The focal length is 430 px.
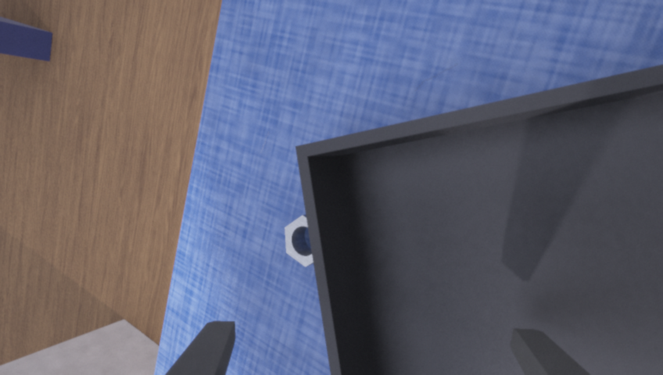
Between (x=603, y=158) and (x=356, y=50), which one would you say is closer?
(x=603, y=158)

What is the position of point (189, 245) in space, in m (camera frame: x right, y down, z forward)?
(-0.064, 0.026, 0.192)

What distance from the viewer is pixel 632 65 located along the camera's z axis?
10.7 centimetres

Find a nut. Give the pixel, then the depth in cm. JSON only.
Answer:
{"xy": [298, 241], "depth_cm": 15.7}

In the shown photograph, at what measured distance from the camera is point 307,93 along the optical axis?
0.155m

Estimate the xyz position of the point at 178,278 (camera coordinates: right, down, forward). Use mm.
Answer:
(-71, 42, 198)

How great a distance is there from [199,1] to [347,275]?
151.8 centimetres

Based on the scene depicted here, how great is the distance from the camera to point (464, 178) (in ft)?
0.415

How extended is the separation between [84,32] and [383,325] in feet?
6.740

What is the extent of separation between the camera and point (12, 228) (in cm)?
221.0

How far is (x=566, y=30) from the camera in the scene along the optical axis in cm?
11.3

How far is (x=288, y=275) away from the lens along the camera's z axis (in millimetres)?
166

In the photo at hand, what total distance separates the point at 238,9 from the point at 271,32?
0.76 inches

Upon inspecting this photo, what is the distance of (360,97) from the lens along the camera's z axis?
145mm

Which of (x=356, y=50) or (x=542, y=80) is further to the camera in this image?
(x=356, y=50)

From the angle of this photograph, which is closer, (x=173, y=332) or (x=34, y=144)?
(x=173, y=332)

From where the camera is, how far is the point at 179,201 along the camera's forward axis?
1562 mm

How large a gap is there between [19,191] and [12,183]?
0.068 meters
